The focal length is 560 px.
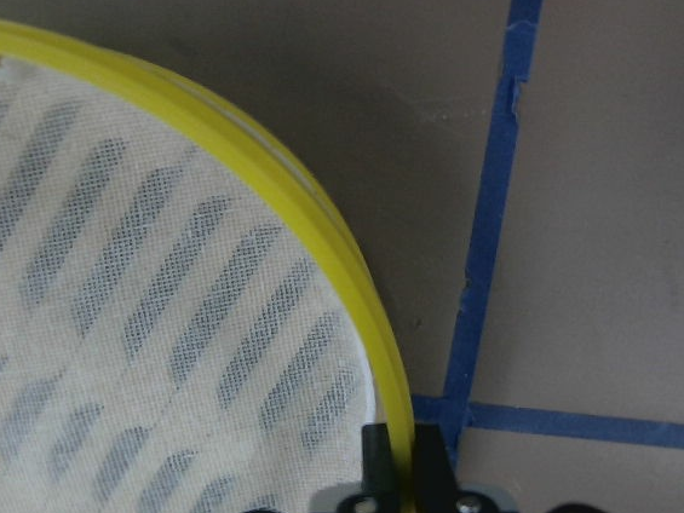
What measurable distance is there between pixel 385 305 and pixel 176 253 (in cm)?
7.4

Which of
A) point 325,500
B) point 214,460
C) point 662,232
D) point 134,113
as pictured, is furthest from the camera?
point 662,232

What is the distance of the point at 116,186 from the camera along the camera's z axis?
155 mm

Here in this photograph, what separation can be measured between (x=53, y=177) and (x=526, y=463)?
0.613ft

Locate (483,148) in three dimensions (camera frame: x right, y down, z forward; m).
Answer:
(0.047, -0.036, 0.187)

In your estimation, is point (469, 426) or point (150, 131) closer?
point (150, 131)

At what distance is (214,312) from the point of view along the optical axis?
164 millimetres

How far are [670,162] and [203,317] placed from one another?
16.1cm

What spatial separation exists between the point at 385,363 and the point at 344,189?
7.4 cm

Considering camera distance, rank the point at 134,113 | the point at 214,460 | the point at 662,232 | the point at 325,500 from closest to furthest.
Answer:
the point at 325,500
the point at 134,113
the point at 214,460
the point at 662,232

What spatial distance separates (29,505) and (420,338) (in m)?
0.135

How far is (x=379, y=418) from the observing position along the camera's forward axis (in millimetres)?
165

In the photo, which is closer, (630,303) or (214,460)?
(214,460)

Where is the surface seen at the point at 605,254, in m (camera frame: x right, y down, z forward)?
(0.092, -0.001, 0.194)

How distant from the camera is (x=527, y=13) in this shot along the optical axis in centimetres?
17.8

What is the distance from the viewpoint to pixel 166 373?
168 millimetres

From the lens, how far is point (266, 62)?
18.1cm

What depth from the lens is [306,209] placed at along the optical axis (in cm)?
12.8

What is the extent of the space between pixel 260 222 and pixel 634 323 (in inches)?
5.48

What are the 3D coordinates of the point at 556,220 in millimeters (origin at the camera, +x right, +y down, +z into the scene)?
(74, -12, 192)

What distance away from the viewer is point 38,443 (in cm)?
17.1

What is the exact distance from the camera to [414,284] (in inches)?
7.72
